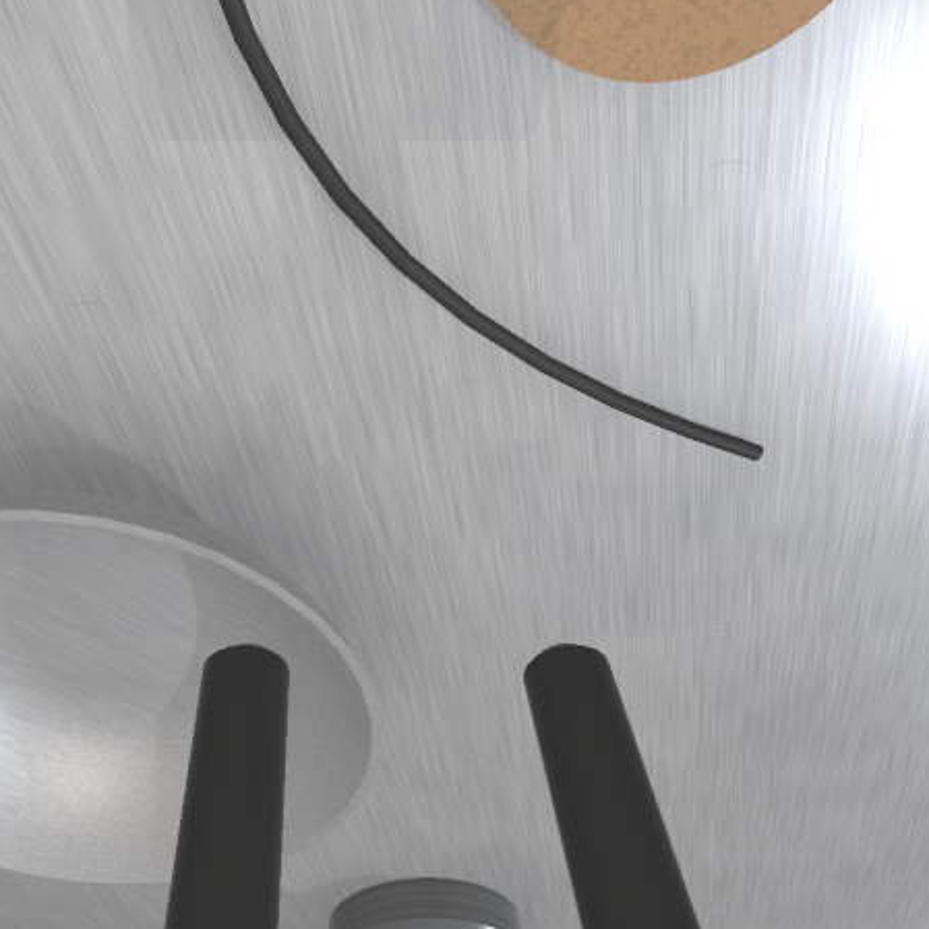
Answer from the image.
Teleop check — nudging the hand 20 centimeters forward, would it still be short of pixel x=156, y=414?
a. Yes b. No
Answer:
b
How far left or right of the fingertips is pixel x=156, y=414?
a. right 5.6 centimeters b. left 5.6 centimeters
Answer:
b
